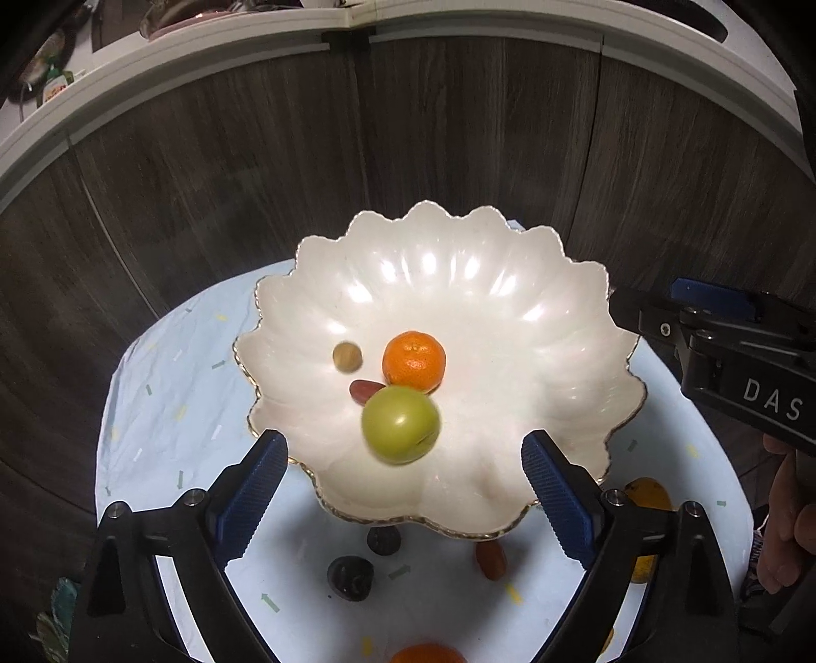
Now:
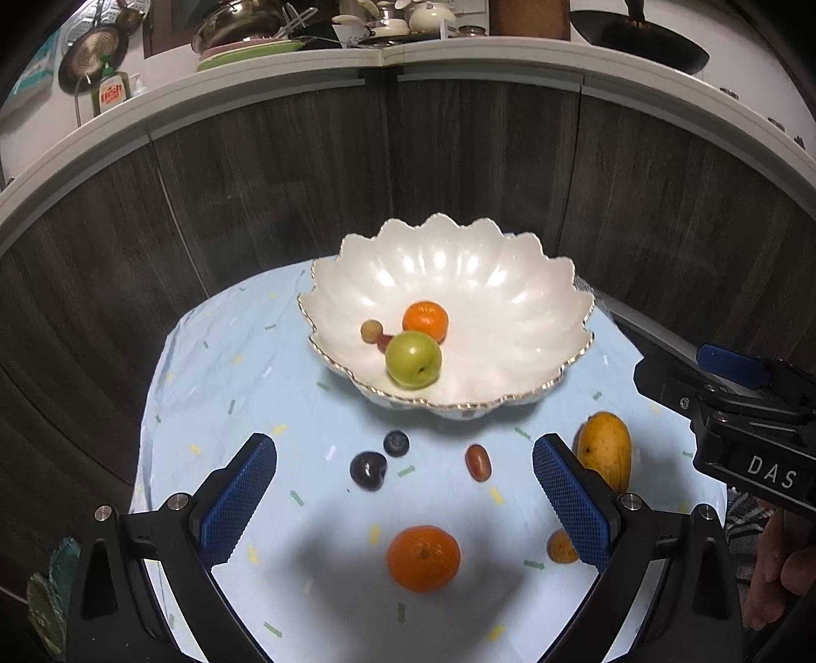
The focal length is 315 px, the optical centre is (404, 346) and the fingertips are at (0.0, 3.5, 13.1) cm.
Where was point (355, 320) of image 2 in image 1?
[319, 356]
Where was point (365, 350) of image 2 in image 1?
[334, 404]
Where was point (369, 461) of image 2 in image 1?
[351, 570]
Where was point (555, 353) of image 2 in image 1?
[591, 401]
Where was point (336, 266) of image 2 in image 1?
[291, 282]
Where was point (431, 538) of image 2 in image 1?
[436, 658]
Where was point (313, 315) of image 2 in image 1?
[257, 368]
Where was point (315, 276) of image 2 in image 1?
[260, 304]
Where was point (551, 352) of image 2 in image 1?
[584, 398]
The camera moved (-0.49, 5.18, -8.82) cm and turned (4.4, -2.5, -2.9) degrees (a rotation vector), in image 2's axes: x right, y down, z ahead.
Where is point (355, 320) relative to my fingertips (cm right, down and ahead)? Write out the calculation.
Same point in image 1: (319, 356)
Lens distortion: small
With the camera's turn undone = (319, 356) rotated by (-4.4, 2.5, 2.9) degrees = (332, 376)
Disparity in y = 376 - 320 = 56 px
Pixels from centre = 376 - 346 = 30 px
Depth = (focal length × move down - pixels from centre × move ahead) / disparity = (315 × 5.18 - 30 × (-8.82)) / 56 = (1631.7 - (-264.6)) / 56 = 1896.3 / 56 = 33.9 cm
Right of the camera = (x - centre x) × depth / focal length = (355 - 404) × 33.9 / 315 = -5.3 cm
Down from the camera = (y - centre y) × depth / focal length = (320 - 346) × 33.9 / 315 = -2.8 cm
From the fingertips = (right, down, depth) - fingertips = (-5.3, -2.8, 33.9) - (0.0, 3.5, 13.1) = (-5.3, -6.3, 20.8) cm
Would the fingertips close on that exact spot? no
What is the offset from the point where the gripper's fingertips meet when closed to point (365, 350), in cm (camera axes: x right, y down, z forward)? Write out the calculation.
Same point in image 1: (334, 404)
Lens distortion: small
With the camera's turn undone = (334, 404) rotated by (-4.4, 2.5, 2.9) degrees = (344, 425)
Disparity in y = 425 - 350 = 75 px
Pixels from centre = 425 - 346 = 79 px
Depth = (focal length × move down - pixels from centre × move ahead) / disparity = (315 × 5.18 - 79 × (-8.82)) / 75 = (1631.7 - (-696.78)) / 75 = 2328.48 / 75 = 31.0 cm
Right of the camera = (x - centre x) × depth / focal length = (365 - 404) × 31.0 / 315 = -3.8 cm
Down from the camera = (y - centre y) × depth / focal length = (350 - 346) × 31.0 / 315 = 0.4 cm
From the fingertips = (right, down, depth) - fingertips = (-3.8, 0.4, 31.0) - (0.0, 3.5, 13.1) = (-3.8, -3.1, 17.9) cm
Would the fingertips close on that exact spot? no
